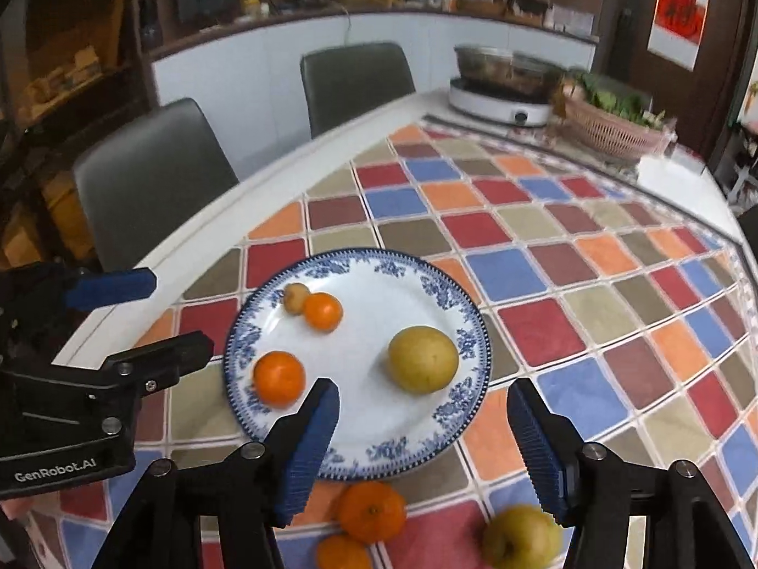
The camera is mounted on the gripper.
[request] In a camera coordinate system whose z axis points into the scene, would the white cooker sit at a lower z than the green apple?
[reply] No.
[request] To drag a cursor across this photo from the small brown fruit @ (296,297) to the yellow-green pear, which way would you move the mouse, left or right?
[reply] Right.
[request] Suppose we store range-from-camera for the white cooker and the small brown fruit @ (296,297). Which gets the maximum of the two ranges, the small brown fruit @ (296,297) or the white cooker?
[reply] The white cooker.
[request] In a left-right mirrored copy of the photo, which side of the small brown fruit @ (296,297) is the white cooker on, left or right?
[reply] Left.
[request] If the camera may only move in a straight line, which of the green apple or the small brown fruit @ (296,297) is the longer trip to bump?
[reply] The small brown fruit.
